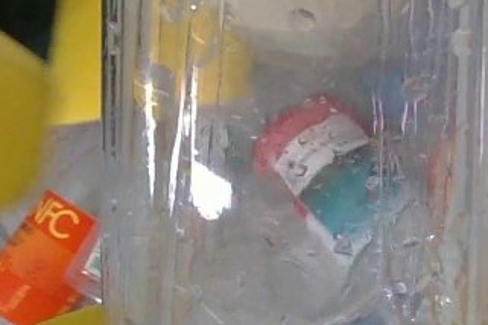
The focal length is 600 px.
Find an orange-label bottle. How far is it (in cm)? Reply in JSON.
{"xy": [23, 287], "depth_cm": 35.3}
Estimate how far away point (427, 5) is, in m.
0.086
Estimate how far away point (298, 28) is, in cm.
8.9
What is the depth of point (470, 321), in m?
0.082
